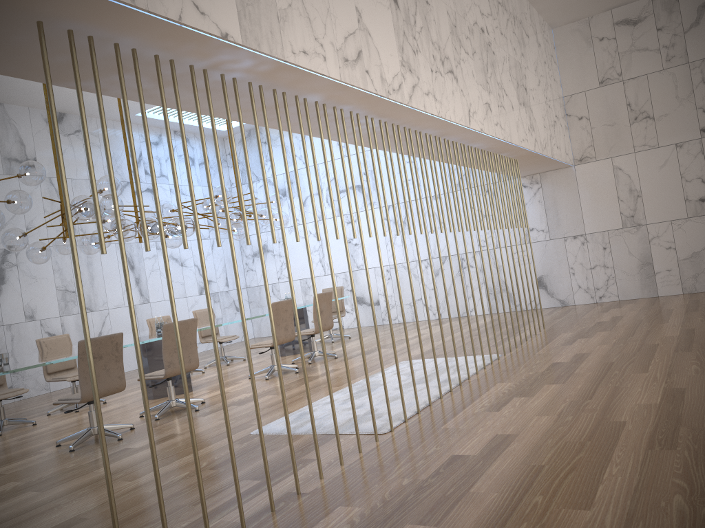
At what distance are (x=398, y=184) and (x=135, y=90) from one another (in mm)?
9395

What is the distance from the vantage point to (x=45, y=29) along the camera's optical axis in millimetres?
2709

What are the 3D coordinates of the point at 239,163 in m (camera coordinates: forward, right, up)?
(14.87, -2.74, 2.44)

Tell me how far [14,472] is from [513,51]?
753 centimetres

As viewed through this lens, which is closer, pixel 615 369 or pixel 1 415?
pixel 615 369

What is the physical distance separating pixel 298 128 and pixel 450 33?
209cm

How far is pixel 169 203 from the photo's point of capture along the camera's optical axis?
30.7 ft

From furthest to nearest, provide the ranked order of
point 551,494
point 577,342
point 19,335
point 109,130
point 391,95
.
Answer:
point 109,130 > point 19,335 > point 577,342 > point 391,95 > point 551,494

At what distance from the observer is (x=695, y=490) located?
277 cm

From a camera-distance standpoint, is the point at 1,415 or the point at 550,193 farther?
the point at 550,193

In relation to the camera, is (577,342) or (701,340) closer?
(701,340)

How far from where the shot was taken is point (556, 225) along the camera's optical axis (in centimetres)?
1118

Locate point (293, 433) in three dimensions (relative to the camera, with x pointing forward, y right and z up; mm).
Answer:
(4950, -477, -1376)

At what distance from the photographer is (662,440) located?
11.4ft

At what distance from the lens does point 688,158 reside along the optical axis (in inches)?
396

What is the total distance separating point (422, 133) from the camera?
6176 mm

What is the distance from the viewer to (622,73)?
34.4 ft

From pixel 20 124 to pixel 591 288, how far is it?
10460 millimetres

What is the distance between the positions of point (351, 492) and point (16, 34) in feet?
9.31

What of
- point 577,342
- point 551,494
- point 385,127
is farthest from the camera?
point 577,342

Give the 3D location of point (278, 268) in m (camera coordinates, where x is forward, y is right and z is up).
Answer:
(14.50, -1.76, -0.11)

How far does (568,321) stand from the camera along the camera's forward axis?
9.10 metres

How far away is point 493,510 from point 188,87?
294cm
